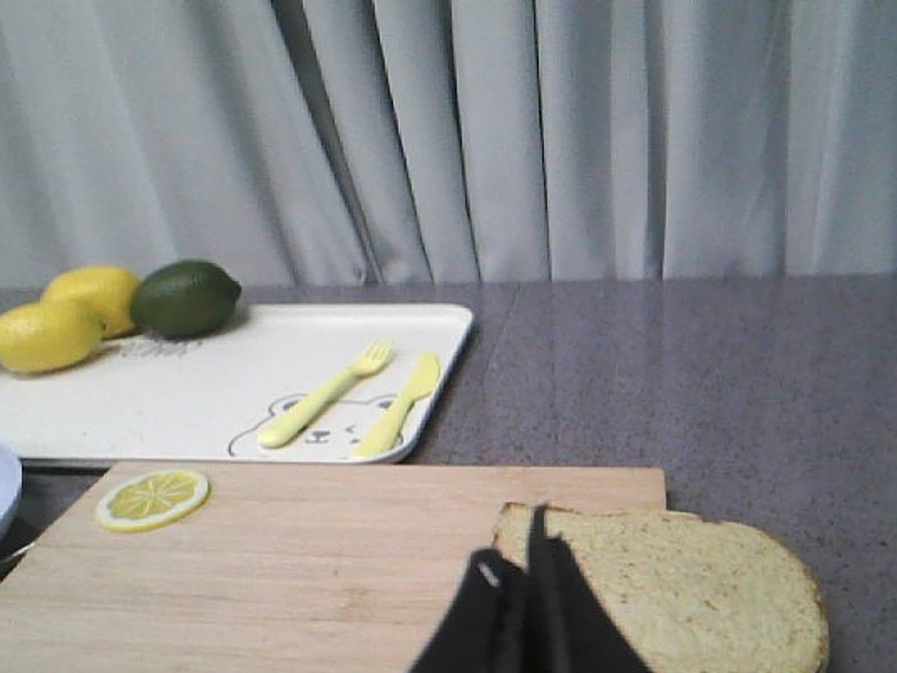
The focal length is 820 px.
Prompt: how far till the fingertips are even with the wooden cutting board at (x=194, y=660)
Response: About 18.9 cm.

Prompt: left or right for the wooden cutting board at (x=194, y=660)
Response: Left.

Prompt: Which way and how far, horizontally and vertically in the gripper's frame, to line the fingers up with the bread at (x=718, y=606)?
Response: 8.1 cm right, then 13.2 cm down.

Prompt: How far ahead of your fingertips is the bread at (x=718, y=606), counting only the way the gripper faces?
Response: About 18.5 cm.

